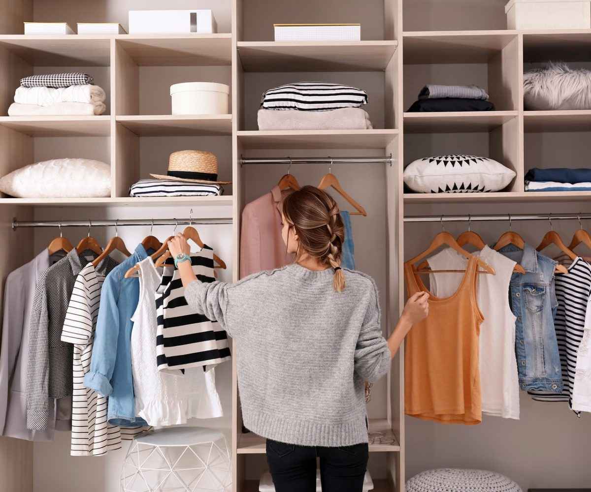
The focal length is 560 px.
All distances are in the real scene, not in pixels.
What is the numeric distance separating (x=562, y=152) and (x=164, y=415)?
2.20 m

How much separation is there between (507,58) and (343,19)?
81 centimetres

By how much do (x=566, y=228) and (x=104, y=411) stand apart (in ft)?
7.43

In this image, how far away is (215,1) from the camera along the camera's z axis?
2758 mm

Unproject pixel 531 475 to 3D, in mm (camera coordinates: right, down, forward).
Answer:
(1145, 1114, 2723)

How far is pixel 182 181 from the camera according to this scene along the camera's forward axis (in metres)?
2.34

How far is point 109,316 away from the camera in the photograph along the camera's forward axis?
229cm

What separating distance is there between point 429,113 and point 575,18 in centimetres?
72

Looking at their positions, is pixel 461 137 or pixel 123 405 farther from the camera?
pixel 461 137

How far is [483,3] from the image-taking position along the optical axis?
2732 millimetres

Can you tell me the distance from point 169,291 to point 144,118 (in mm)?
723

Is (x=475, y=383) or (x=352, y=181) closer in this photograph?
(x=475, y=383)

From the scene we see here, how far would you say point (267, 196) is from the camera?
94.3 inches

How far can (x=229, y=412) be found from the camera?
108 inches

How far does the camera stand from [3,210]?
2.47m

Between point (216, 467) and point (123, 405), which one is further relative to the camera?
point (216, 467)

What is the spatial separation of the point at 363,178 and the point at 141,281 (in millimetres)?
1149

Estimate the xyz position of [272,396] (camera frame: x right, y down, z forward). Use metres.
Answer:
(-0.07, 0.46, 1.70)

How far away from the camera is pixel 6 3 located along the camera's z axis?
2.48 metres

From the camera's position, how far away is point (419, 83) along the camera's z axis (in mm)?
2725

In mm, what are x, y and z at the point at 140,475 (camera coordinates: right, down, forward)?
(-734, 1086, 2648)
